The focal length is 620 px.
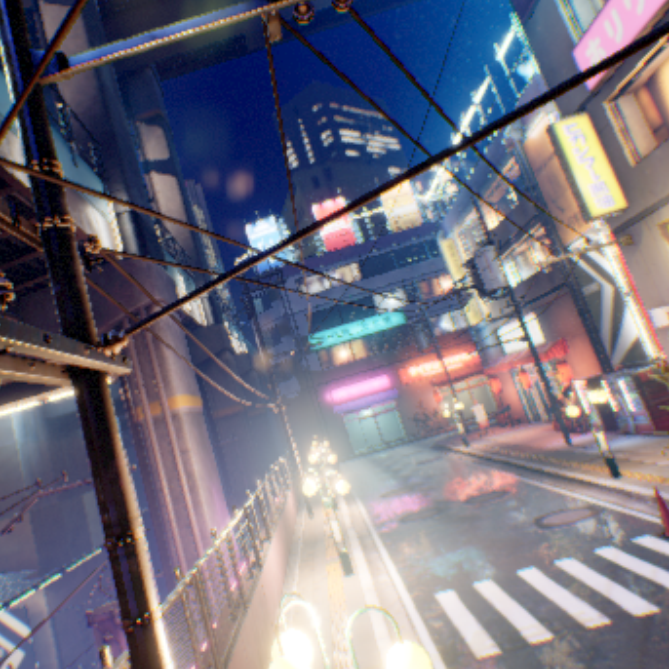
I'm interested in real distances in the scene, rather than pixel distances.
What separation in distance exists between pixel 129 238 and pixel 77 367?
15.4 m

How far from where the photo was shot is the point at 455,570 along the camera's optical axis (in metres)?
13.6

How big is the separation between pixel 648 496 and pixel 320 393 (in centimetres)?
3578

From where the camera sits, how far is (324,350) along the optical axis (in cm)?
5067

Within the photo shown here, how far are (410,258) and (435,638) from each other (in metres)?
43.2

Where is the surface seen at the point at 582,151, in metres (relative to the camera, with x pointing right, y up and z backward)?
(5.71, 4.41, -15.36)

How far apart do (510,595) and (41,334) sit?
34.8 feet

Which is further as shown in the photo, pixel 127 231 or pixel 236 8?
pixel 127 231

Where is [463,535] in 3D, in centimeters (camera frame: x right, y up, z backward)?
(297, -481, -1625)

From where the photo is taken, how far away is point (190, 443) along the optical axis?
57.2 ft

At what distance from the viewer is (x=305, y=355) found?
49.5 m

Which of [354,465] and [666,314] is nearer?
[666,314]

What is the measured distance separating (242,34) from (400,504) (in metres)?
25.5

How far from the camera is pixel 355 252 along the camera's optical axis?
168 feet

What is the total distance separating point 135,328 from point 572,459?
2046 cm

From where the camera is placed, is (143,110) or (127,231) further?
(143,110)

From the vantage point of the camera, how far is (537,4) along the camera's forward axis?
623 inches

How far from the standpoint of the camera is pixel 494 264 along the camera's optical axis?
24304 millimetres

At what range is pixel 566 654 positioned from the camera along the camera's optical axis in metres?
8.78

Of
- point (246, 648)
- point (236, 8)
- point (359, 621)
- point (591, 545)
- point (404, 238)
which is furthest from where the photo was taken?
point (404, 238)

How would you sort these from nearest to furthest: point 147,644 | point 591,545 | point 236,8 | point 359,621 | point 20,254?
point 147,644, point 236,8, point 359,621, point 591,545, point 20,254

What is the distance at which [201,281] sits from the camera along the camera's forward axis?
32.0 m

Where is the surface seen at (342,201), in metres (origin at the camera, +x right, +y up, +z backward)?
(0.32, 11.58, -53.45)
